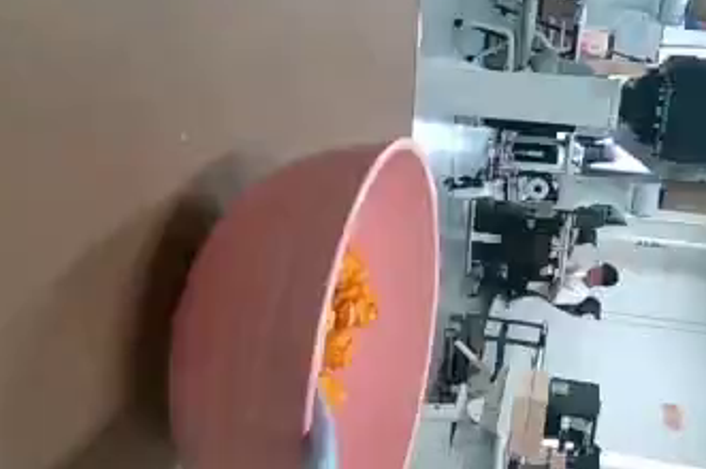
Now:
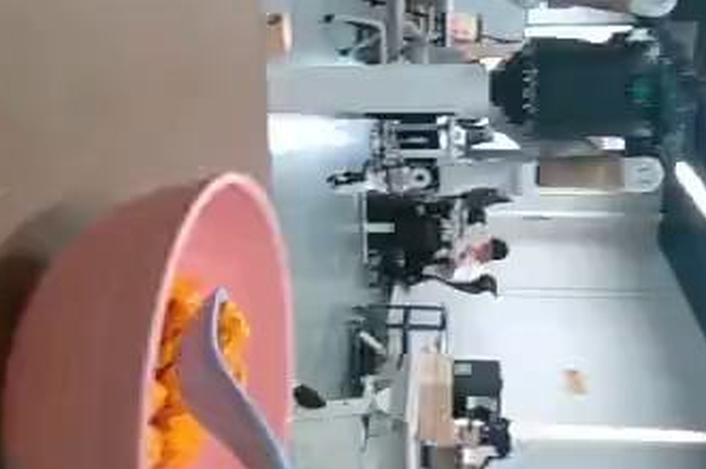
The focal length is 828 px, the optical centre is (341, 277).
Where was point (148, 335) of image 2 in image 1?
[325, 287]
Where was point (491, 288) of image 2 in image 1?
[595, 312]
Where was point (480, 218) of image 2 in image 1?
[591, 239]
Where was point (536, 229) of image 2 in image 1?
[648, 256]
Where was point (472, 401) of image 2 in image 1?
[566, 422]
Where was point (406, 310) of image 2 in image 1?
[504, 323]
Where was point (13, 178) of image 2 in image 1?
[200, 124]
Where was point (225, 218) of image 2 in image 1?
[386, 186]
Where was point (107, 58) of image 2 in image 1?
[287, 23]
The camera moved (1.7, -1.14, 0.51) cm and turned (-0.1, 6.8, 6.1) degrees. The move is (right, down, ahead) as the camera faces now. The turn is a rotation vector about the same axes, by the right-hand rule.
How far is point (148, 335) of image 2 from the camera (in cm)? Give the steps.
Match in image 1: (325, 287)
Lens distortion: small
Without the rotation = (325, 287) rotated by (0.1, -6.8, -6.1) degrees = (227, 293)
Parallax in x = 227 - 148 = 79 px
Pixels from centre = 227 - 341 = -114 px
Depth = (focal length × move right - pixels from centre × move ahead) / parallax = (828 × 1.7 - (-114) × 0.51) / 79 = (1407.6 - (-58.14)) / 79 = 1465.74 / 79 = 18.6 cm
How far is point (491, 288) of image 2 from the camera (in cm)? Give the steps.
Match in image 1: (595, 312)
Lens distortion: small
Without the rotation = (595, 312) rotated by (0.1, -6.8, -6.1) degrees = (493, 288)
Parallax in x = 493 - 491 = 2 px, too small to triangulate
Estimated depth ≈ 775.2 cm
